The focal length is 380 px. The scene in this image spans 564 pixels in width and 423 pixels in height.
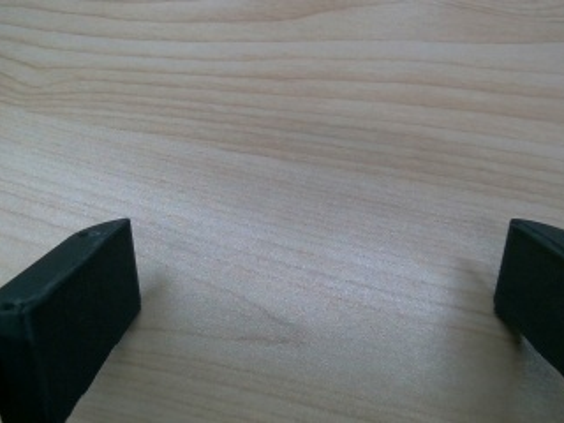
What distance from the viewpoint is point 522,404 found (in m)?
0.089

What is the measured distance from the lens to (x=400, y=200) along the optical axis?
113mm

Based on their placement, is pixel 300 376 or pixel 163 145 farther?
pixel 163 145

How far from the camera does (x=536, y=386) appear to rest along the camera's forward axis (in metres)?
0.090

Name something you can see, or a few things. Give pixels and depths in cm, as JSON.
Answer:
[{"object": "smooth wood-grain desk", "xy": [309, 106], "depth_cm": 12.9}]

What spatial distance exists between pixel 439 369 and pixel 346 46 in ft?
0.367

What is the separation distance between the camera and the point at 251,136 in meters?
0.124

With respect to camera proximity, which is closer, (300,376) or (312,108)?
(300,376)

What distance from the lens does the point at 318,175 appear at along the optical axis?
0.117 m

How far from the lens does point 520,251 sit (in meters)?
0.078

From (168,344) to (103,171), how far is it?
0.188 feet

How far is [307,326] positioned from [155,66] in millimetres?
105

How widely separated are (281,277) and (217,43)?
93 millimetres

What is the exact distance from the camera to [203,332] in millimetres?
97

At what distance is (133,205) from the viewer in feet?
0.371

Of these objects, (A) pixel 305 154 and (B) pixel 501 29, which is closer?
(A) pixel 305 154

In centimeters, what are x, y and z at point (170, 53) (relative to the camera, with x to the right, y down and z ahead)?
(-4.1, -5.8, 14.0)

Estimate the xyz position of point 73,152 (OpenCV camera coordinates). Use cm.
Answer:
(-6.6, -1.9, 12.1)
